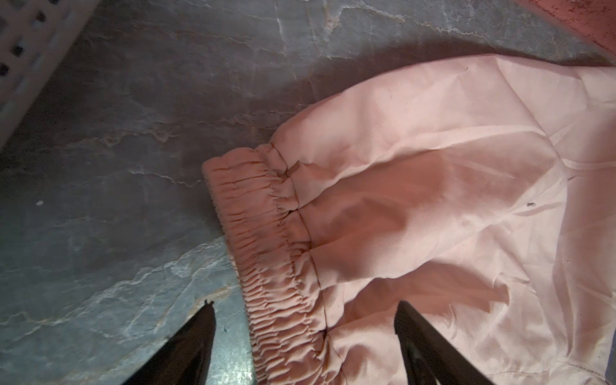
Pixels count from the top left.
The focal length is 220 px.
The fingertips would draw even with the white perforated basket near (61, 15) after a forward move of 6.4 cm.
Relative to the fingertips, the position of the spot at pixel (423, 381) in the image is lower.
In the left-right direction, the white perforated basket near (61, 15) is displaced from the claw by 11.2 cm to the left.
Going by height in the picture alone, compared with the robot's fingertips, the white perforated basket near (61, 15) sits higher.
